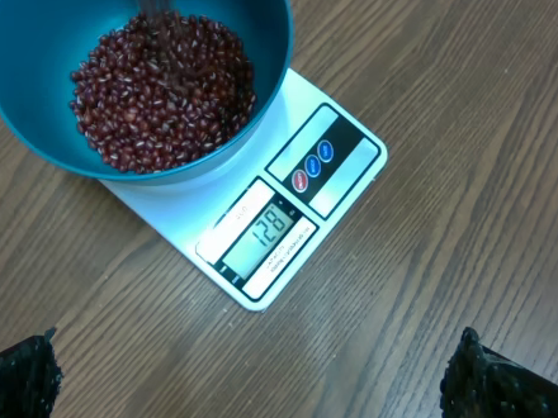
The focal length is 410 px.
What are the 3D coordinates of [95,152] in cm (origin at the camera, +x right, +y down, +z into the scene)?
(-11.8, -3.6, 26.0)

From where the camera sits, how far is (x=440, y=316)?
0.944 feet

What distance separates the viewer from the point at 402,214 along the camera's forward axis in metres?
0.304

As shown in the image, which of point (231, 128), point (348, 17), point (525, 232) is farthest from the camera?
point (348, 17)

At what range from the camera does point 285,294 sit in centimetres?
28.7

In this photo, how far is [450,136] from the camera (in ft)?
1.050

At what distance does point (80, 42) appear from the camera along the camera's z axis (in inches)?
10.82

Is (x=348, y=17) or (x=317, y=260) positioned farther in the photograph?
(x=348, y=17)

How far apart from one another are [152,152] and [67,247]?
10.3 centimetres

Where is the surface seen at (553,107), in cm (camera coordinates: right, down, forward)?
(21.3, -7.9, 32.9)

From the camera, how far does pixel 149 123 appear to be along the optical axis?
0.841 ft

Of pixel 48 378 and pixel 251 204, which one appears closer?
pixel 48 378

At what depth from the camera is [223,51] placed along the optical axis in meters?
0.271

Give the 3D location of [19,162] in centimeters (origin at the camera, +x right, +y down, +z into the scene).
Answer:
(-19.8, -3.5, 30.4)

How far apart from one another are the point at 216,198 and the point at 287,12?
12.4cm

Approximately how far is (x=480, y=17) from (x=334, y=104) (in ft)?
0.515

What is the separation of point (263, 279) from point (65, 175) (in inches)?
6.68

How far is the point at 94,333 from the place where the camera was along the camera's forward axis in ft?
0.905

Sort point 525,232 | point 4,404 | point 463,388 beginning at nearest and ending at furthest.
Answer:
point 4,404, point 463,388, point 525,232

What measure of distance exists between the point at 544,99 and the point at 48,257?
394mm

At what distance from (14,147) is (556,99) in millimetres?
422

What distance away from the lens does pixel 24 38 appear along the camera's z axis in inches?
9.33

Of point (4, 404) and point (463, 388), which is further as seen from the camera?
point (463, 388)
